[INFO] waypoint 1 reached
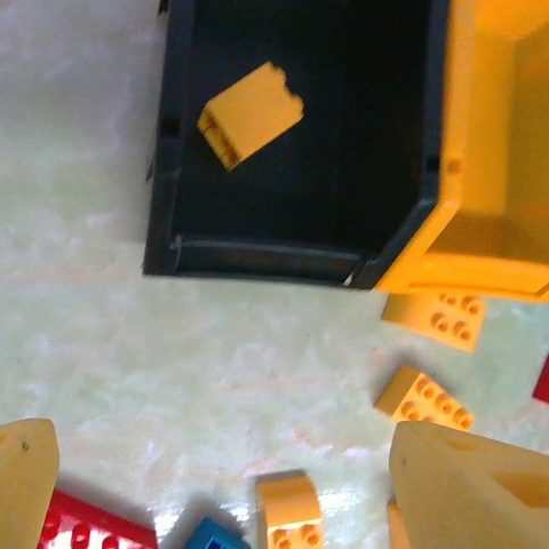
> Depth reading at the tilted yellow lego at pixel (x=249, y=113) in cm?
The tilted yellow lego at pixel (x=249, y=113) sits 21.5cm from the camera.
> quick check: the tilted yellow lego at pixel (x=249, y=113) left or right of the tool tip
To center on the tilted yellow lego at pixel (x=249, y=113), the arm must translate right.
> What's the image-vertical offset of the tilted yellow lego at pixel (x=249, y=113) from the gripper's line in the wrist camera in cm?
The up/down move of the end effector in its own frame that lines it up with the tilted yellow lego at pixel (x=249, y=113) is 3.5cm up.
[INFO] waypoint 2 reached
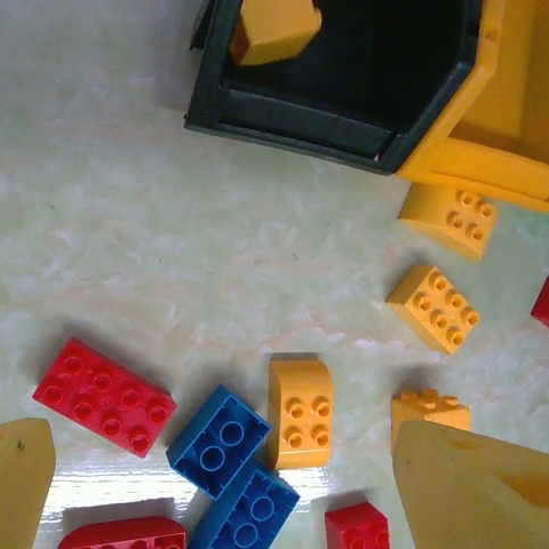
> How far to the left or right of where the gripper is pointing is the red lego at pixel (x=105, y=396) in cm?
The side offset from the fingertips to the red lego at pixel (x=105, y=396) works out to 5.8cm left.
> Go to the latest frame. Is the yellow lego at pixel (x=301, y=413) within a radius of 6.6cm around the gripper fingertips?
Nope.
